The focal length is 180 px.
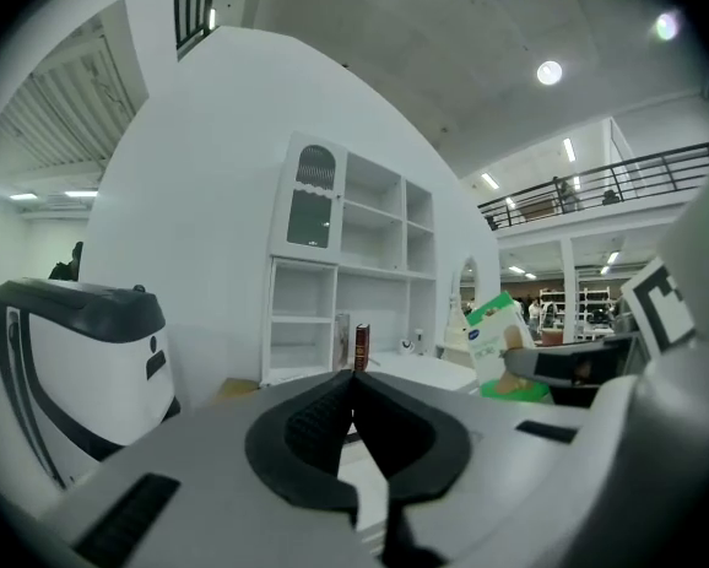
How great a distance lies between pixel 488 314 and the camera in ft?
0.65

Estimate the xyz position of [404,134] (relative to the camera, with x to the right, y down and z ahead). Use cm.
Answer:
(49.9, -148.4, 150.5)

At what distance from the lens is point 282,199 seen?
0.72m

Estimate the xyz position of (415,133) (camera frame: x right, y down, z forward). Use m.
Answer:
(0.659, -1.617, 1.605)

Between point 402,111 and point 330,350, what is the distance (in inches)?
217.13

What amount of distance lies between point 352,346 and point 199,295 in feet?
2.97

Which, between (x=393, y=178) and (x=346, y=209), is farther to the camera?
(x=393, y=178)

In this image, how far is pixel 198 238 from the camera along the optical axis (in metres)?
0.77

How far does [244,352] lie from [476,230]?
2.60 meters

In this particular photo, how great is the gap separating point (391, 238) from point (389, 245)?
49 millimetres

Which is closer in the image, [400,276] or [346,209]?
[346,209]

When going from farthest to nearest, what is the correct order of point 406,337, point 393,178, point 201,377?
point 406,337
point 393,178
point 201,377

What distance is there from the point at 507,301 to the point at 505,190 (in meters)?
6.62

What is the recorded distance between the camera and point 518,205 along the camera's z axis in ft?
12.40

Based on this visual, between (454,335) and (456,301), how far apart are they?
0.32 m

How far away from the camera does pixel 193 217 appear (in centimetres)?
74.9

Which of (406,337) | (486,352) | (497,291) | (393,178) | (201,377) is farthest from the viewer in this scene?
(497,291)

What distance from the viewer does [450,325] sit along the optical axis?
1623 millimetres

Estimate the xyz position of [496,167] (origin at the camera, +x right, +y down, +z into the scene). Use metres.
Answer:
(4.209, -3.422, 4.152)

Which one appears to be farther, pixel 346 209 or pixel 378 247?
pixel 378 247

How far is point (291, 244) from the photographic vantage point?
0.73 m

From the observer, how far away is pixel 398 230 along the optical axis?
1.08 m

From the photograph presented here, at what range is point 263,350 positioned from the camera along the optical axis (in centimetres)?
68.2
